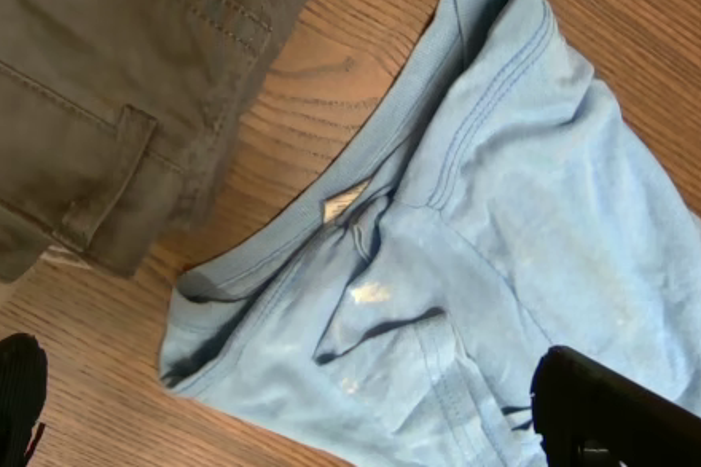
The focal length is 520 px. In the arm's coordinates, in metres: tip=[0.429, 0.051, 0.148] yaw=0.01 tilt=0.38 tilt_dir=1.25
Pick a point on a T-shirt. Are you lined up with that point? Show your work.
T-shirt: pixel (509, 241)
Spot straight below the gripper: (249, 219)
Error right in the image: about 0.125 m
Error up in the image: about -0.009 m
Image right, in the arm's axes = (cos(yaw), sin(yaw)) = (cos(0.01), sin(0.01)) = (1.000, 0.010)
Image up, in the arm's axes = (-sin(yaw), cos(yaw)) = (-0.010, 1.000)
Move = error right * image right + error up * image up = 0.125 * (1.000, 0.010) + (-0.009) * (-0.010, 1.000) = (0.125, -0.008) m
Goal = tip + move = (0.429, 0.051) + (0.125, -0.008) = (0.554, 0.043) m
Length of the move = sqrt(0.125^2 + (-0.008)^2) = 0.125 m
Lined up (within 0.02 m)? 0.125 >= 0.02, so no
